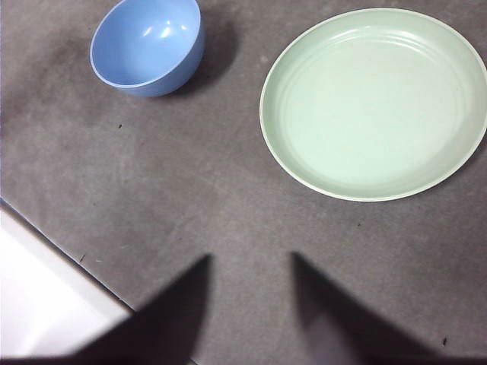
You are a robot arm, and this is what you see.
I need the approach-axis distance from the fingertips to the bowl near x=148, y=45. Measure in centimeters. The gripper's remaining advance to be level with the bowl near x=148, y=45 is 36.1 cm.
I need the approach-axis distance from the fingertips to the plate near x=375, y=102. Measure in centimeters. The gripper's remaining advance to be level with the plate near x=375, y=102 is 23.5 cm.
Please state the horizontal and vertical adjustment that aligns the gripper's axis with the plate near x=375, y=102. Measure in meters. The in-plane displacement from the gripper axis to the plate near x=375, y=102 amounts to 0.122 m right and 0.023 m up.
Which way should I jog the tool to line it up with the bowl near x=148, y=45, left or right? In this image, the bowl near x=148, y=45 sits on the gripper's left.
